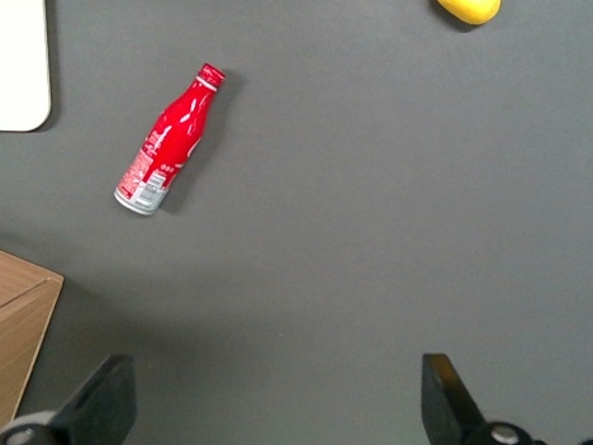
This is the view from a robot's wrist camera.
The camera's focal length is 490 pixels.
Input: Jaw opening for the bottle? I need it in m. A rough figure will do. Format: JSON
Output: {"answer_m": 0.05}
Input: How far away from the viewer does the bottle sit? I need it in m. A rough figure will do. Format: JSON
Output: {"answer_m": 0.54}
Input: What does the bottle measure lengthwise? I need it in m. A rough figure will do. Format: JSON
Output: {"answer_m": 0.19}
